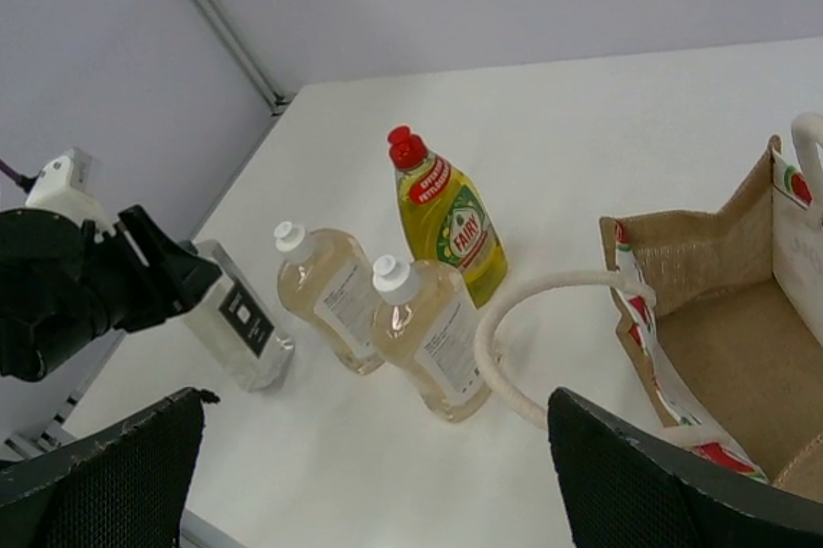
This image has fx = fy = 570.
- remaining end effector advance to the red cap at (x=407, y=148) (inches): 12
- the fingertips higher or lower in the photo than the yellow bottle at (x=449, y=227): lower
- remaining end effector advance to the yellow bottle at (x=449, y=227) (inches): 12
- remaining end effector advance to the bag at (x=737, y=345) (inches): 7
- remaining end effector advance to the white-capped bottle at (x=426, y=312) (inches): 8
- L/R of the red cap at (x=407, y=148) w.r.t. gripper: right
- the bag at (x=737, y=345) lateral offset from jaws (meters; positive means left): -0.28
